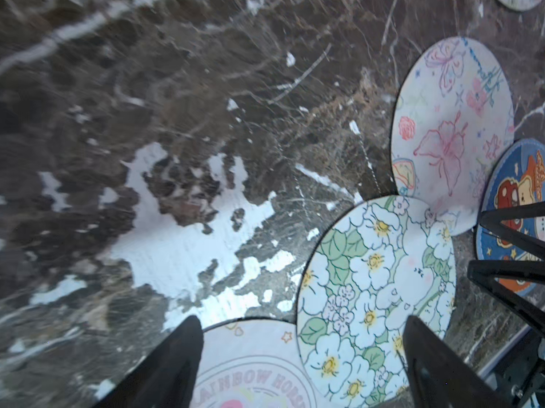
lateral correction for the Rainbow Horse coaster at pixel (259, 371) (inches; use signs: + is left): 1.2
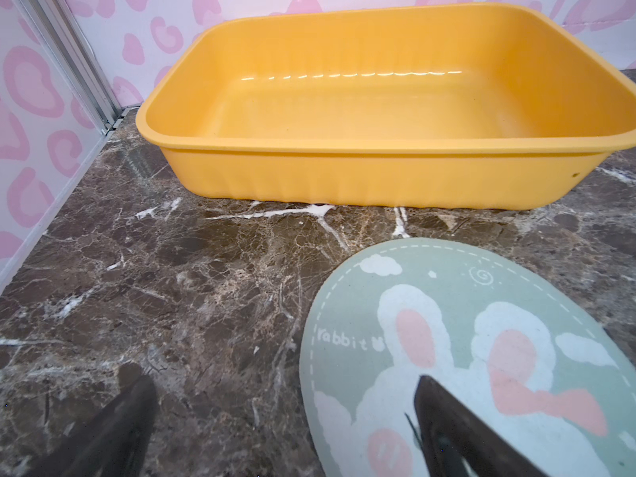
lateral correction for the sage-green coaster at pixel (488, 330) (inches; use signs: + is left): -4.9
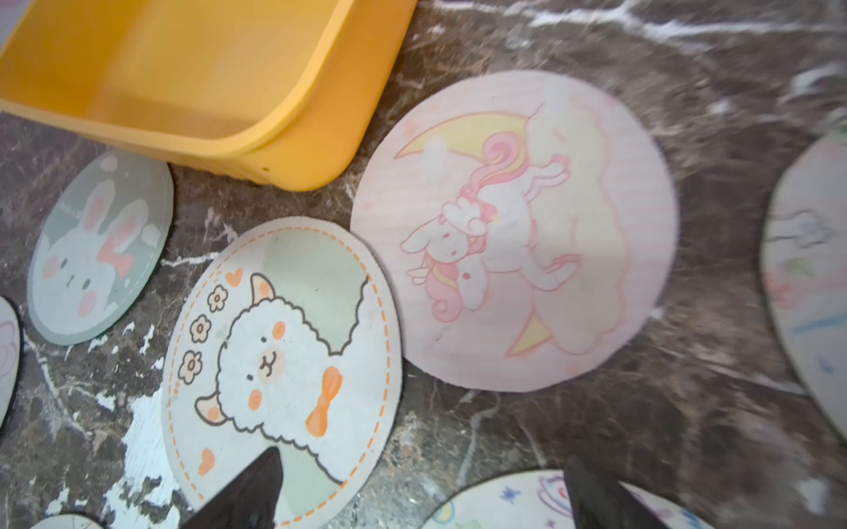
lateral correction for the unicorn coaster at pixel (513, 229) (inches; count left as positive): -1.8
